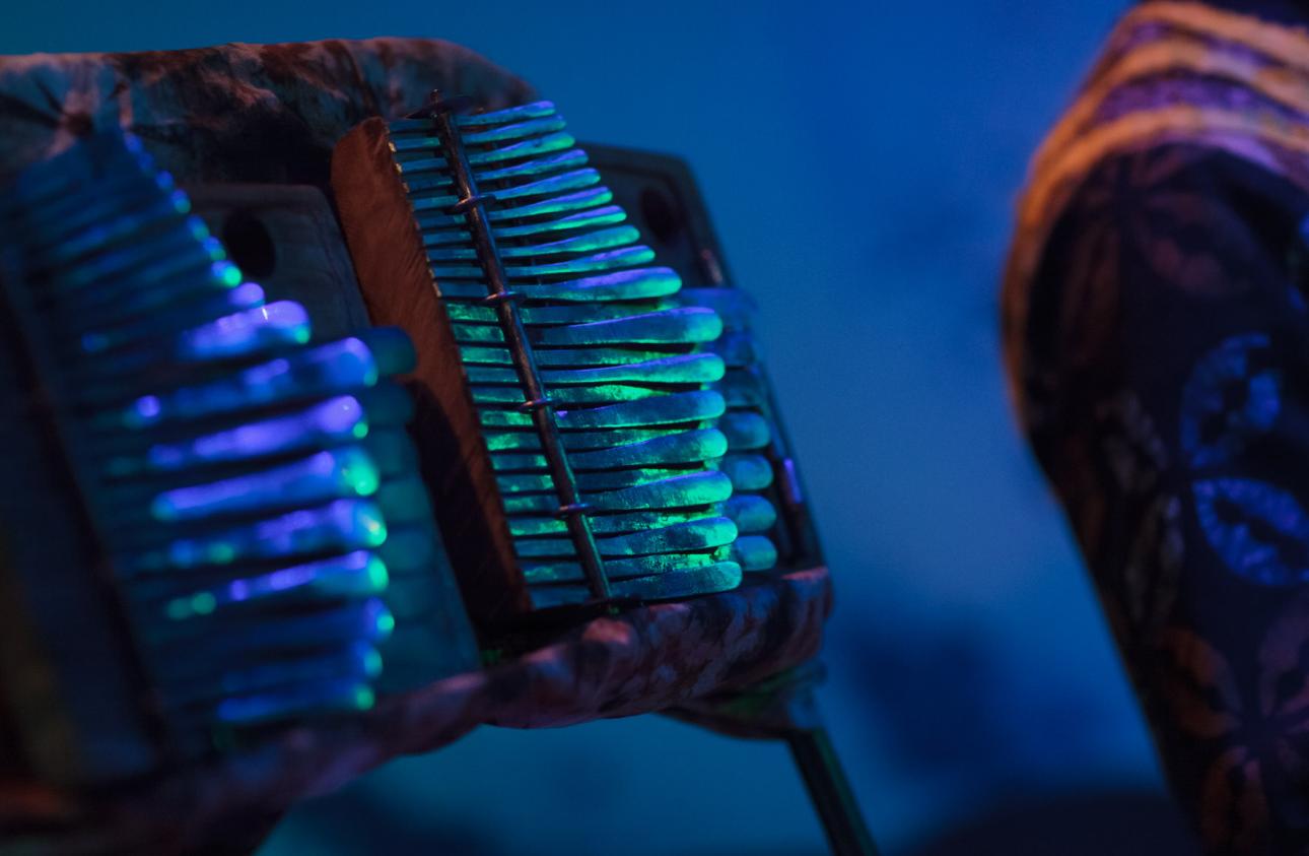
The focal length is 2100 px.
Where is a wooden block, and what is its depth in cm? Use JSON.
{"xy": [433, 371], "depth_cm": 50.2}
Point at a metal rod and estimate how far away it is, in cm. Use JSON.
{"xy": [519, 347], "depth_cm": 50.8}
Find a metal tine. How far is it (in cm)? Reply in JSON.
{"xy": [254, 387], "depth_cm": 44.2}
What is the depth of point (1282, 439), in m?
0.614
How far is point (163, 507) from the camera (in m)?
0.429
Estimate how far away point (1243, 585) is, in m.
0.605
